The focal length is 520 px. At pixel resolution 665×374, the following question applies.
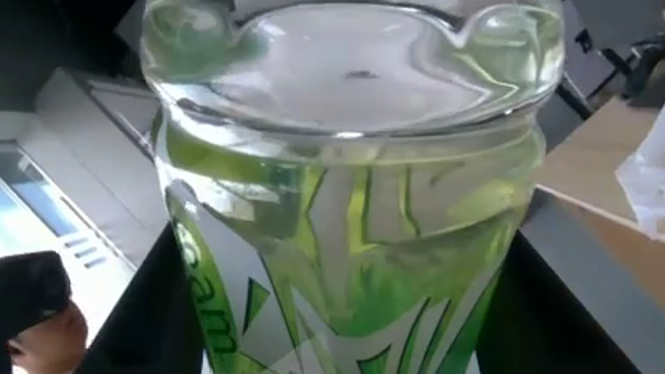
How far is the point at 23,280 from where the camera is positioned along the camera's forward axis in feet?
0.684

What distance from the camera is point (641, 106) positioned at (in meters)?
1.057

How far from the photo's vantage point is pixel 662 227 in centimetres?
61.7

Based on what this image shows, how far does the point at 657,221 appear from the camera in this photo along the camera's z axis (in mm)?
630

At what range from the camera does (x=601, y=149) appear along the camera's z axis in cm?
103.9

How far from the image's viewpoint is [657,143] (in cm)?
65.0
